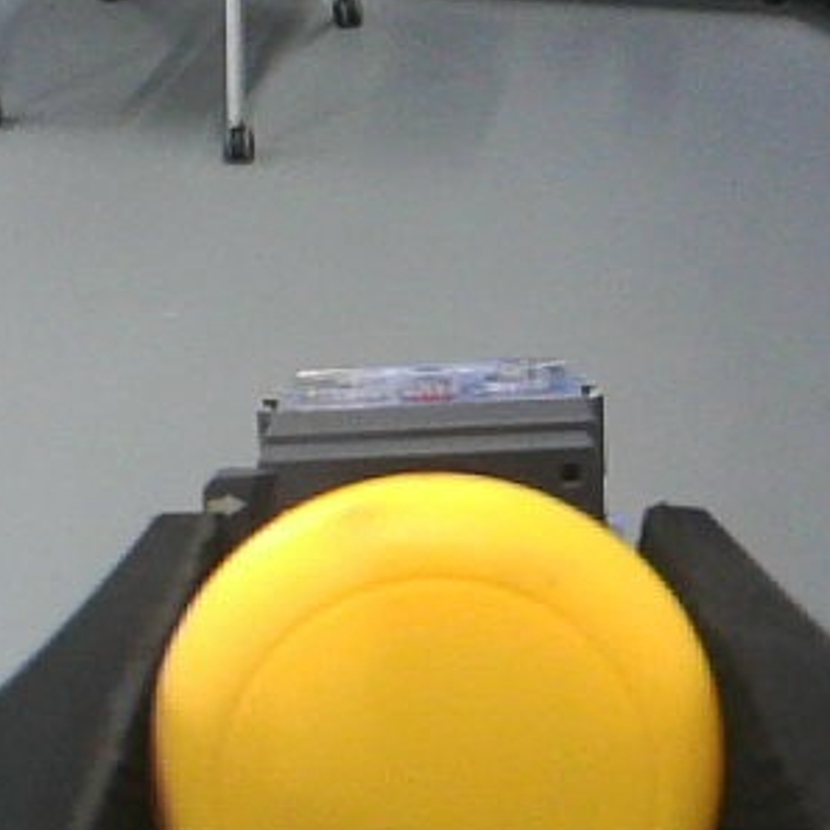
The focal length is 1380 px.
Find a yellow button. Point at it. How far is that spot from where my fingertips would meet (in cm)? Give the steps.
Where the fingertips would meet: pixel (428, 616), depth ~ 12.0 cm
Yellow button: pixel (440, 719), depth ~ 8.8 cm
Ahead = object depth - fingertip depth = 8.8 - 12.0 = -3.2 cm
Right of the fingertips ~ 0.1 cm
Down from the fingertips ~ -0.2 cm
Distance = sqrt(ahead**2 + right**2 + down**2) = sqrt((-3.2)**2 + 0.1**2 + (-0.2)**2) = 3.2 cm
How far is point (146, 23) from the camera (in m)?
2.600
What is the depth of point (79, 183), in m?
2.132
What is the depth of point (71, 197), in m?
2.102
